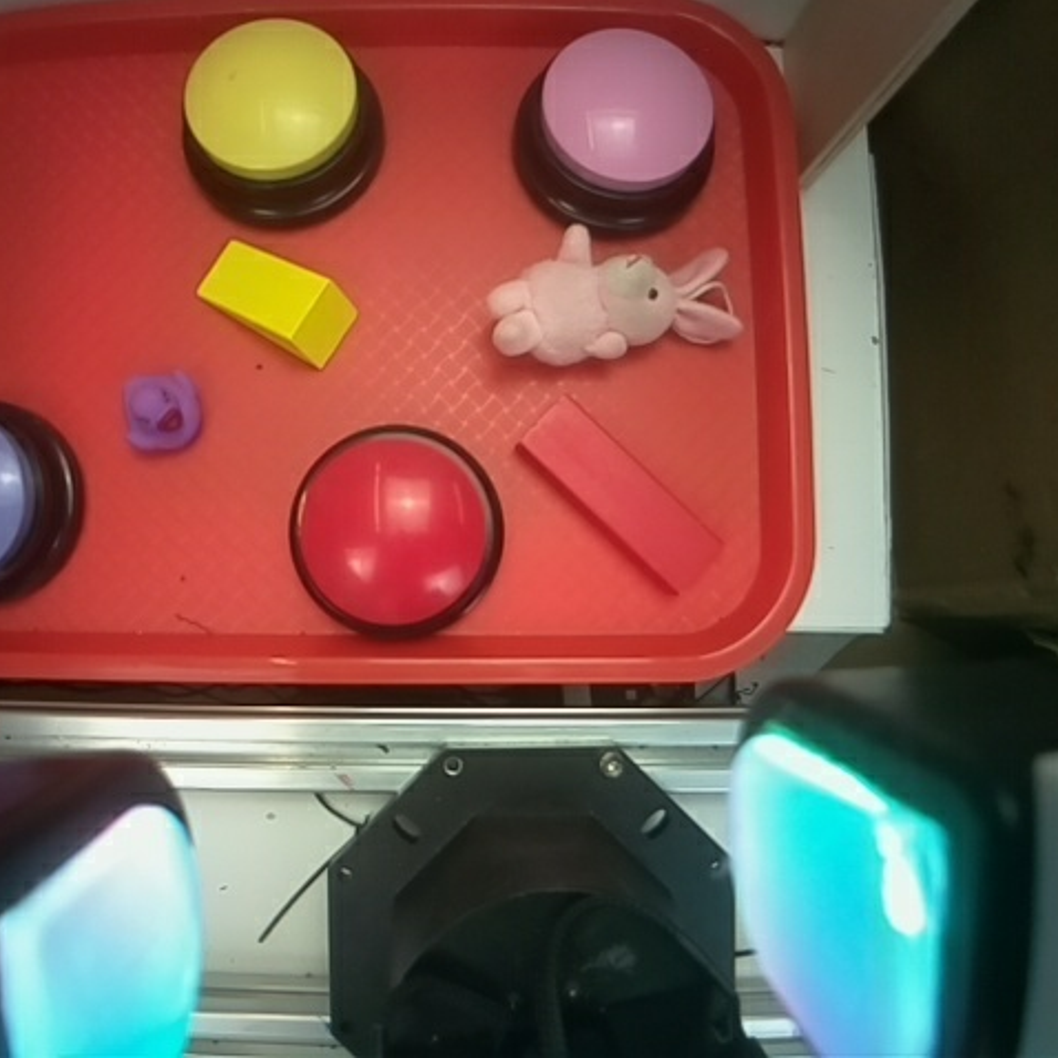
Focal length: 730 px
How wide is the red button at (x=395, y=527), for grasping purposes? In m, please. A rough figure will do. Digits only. 0.08
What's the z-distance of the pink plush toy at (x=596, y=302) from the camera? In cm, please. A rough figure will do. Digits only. 30
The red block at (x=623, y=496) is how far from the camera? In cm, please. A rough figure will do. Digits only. 30
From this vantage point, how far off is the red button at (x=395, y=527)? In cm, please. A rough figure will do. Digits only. 28
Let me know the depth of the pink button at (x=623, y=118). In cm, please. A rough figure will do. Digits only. 29
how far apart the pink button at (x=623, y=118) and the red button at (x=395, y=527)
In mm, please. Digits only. 189
